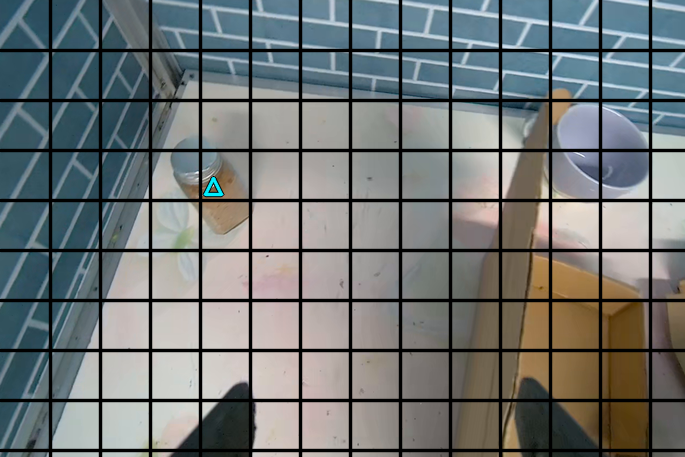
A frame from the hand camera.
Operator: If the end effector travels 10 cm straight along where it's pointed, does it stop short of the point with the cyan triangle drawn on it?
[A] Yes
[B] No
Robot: A
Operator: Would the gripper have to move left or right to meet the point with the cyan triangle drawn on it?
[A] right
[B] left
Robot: B
